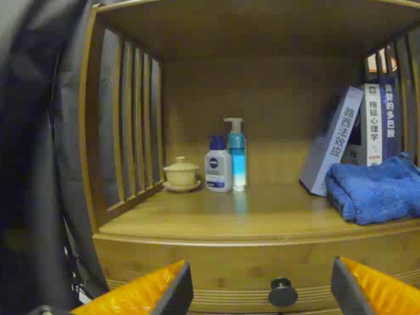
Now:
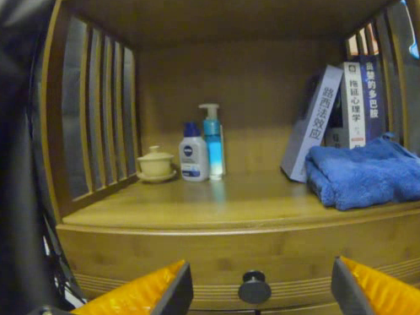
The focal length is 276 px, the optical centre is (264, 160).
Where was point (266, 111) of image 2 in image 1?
[288, 126]
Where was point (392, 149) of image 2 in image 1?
[407, 169]
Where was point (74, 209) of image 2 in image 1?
[109, 218]
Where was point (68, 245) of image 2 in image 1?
[104, 253]
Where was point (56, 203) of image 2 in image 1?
[93, 213]
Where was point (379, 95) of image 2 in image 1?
[397, 115]
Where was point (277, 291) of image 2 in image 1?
[302, 296]
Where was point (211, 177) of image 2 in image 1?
[234, 188]
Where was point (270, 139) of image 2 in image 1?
[290, 153]
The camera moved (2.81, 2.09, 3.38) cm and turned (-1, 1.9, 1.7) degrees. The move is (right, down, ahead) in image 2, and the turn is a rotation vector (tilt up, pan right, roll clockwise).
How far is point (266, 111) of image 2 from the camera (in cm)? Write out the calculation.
Same point in image 1: (288, 126)
Lens distortion: too large to triangulate
Depth by eye: about 64.9 cm
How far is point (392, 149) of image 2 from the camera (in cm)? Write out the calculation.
Same point in image 1: (407, 169)
Lens distortion: too large to triangulate
Depth by eye: about 41.7 cm
